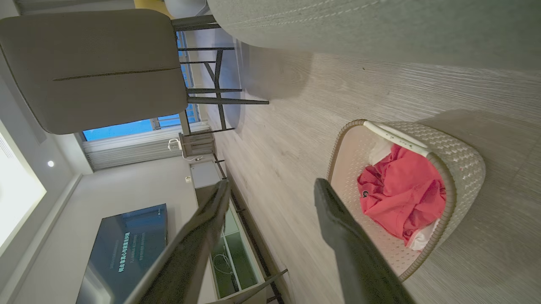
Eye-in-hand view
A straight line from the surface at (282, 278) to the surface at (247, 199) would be 0.788 metres long.
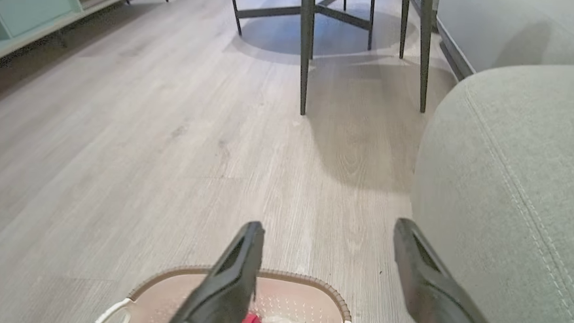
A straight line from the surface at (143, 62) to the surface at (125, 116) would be 0.531 metres long.
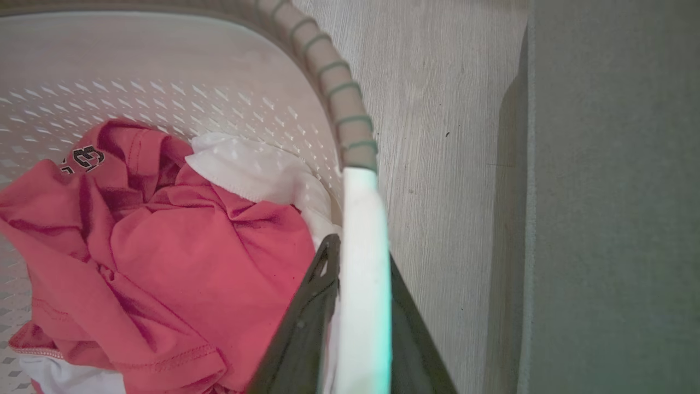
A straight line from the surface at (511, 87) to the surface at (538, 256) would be 0.278 metres long.
